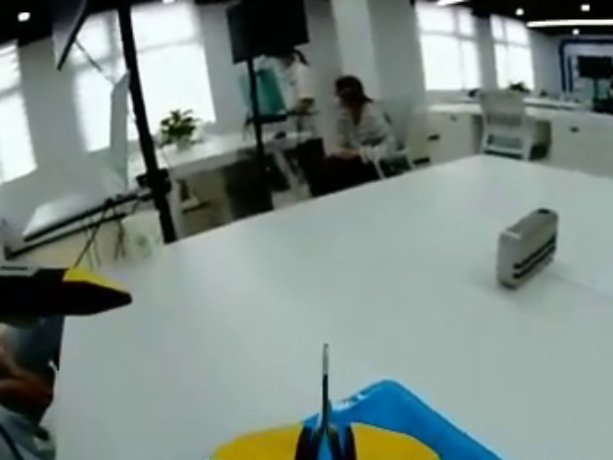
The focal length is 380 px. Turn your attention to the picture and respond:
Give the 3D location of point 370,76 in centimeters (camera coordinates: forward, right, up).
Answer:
(386.2, 68.1, 169.0)

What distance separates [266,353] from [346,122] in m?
2.238

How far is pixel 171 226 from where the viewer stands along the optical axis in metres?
0.905

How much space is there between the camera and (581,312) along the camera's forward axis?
1.053ft

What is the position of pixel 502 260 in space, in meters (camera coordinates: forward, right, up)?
(0.391, 0.224, -0.034)

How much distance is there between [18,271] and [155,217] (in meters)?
0.460

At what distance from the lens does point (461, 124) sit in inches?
117.95

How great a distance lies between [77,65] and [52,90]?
1.296 feet

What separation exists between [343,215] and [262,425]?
1.618ft

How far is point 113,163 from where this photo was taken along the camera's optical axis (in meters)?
0.866

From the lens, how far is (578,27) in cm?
475.0

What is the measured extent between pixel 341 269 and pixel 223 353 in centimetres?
20.8

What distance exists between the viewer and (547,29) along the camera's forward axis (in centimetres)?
544.7

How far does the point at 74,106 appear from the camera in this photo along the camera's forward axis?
348.4 cm

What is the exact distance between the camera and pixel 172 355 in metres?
0.373

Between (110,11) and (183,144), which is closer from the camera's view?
(183,144)

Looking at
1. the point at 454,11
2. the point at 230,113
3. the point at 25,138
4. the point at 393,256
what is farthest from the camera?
the point at 454,11

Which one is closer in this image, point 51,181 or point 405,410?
point 405,410

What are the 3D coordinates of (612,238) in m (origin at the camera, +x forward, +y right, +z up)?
(0.450, 0.475, -0.010)

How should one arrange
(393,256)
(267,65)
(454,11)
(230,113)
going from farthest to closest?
(454,11)
(230,113)
(267,65)
(393,256)

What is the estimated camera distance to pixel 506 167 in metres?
0.928

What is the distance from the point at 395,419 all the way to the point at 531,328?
7.66 inches

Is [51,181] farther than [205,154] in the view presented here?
Yes
